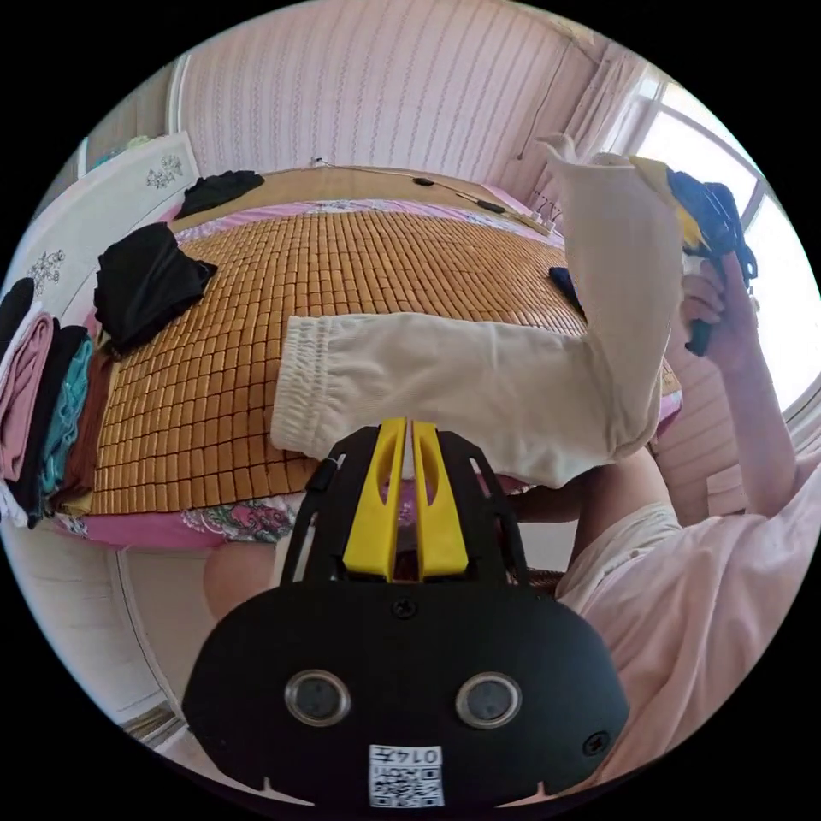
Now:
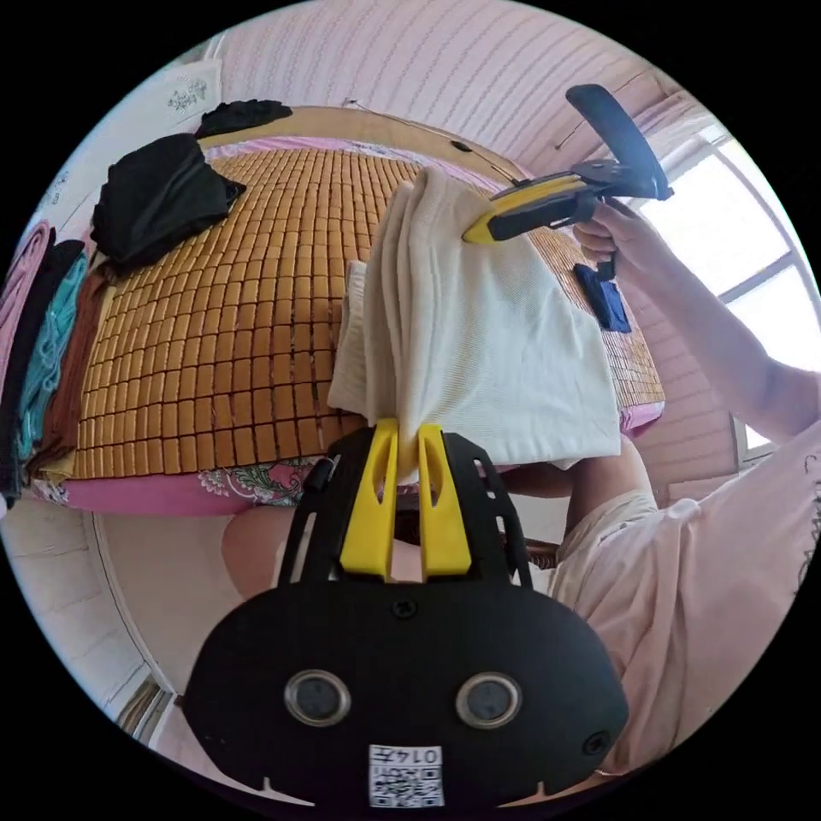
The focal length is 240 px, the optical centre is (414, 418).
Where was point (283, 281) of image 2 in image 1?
[243, 349]
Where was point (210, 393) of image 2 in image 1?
[189, 448]
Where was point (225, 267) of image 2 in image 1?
[200, 342]
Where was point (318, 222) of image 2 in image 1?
[276, 290]
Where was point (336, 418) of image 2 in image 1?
[282, 464]
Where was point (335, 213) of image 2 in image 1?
[291, 278]
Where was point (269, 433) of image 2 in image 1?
[230, 479]
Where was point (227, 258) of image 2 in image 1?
[203, 334]
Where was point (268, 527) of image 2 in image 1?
[240, 560]
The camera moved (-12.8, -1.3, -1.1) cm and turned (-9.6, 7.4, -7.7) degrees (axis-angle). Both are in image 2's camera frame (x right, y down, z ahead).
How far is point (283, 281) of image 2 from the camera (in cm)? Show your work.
Same point in image 1: (243, 349)
Lens distortion: too large to triangulate
Depth ≈ 30.2 cm
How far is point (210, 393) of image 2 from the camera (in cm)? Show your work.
Same point in image 1: (189, 448)
Lens distortion: too large to triangulate
Depth ≈ 24.0 cm
